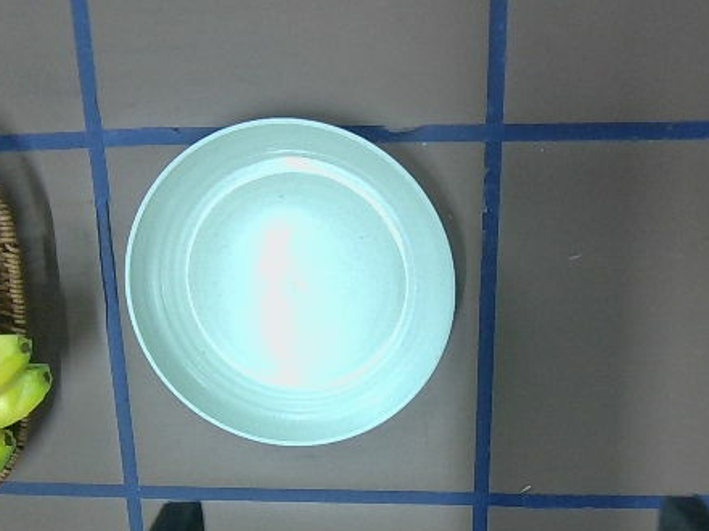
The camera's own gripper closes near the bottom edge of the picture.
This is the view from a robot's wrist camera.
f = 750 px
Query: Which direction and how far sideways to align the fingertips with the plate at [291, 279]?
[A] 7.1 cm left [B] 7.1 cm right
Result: [A]
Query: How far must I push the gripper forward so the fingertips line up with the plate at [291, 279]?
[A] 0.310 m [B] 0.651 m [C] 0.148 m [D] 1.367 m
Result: [A]
